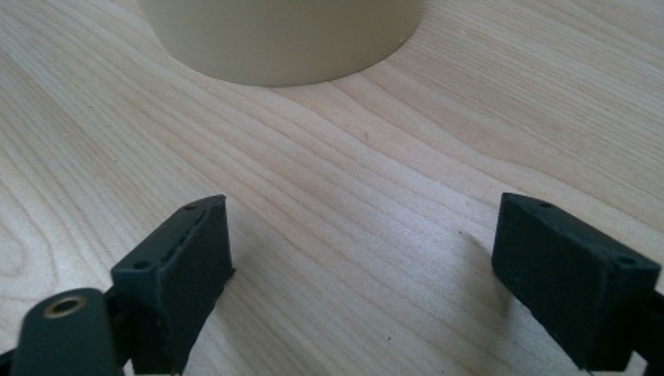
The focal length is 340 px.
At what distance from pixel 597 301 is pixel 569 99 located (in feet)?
0.340

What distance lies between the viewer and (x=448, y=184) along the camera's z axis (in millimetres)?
115

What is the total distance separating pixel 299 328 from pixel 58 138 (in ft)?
0.371

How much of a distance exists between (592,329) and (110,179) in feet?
0.452

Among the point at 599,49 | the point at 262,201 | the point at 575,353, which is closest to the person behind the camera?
the point at 575,353

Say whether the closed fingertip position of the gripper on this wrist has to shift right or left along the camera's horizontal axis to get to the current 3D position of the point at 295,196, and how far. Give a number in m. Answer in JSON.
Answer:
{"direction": "left", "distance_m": 0.021}

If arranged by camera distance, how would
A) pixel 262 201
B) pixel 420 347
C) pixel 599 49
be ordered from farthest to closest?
pixel 599 49 > pixel 262 201 > pixel 420 347

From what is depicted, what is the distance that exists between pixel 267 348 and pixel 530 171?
0.102 meters

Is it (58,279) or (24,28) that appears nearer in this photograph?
(58,279)

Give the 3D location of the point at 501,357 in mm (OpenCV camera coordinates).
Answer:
(45, 45, 89)

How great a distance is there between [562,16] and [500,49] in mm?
41

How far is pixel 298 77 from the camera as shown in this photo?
0.438 feet

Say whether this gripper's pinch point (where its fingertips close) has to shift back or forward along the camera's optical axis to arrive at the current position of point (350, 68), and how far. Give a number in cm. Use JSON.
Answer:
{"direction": "forward", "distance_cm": 2.4}

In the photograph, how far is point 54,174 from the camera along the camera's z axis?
117mm

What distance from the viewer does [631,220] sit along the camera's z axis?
10.8 cm

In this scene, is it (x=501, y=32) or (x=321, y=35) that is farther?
(x=501, y=32)

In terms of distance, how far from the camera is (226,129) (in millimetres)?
127

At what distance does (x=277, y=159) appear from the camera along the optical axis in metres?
0.120

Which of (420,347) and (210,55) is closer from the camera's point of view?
(420,347)

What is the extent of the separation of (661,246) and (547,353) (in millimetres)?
53

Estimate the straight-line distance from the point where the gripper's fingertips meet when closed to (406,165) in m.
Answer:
0.023

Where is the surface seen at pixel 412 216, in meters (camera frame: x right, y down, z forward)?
(0.026, 0.009, 0.109)

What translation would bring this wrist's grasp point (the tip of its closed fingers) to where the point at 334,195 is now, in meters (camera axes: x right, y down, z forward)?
(-0.008, -0.004, 0.001)

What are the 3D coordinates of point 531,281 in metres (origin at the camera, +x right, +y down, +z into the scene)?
(0.044, 0.021, 0.075)

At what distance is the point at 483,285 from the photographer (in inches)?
3.88

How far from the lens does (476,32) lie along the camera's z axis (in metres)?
0.153

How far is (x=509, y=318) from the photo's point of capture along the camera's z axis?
0.094 meters
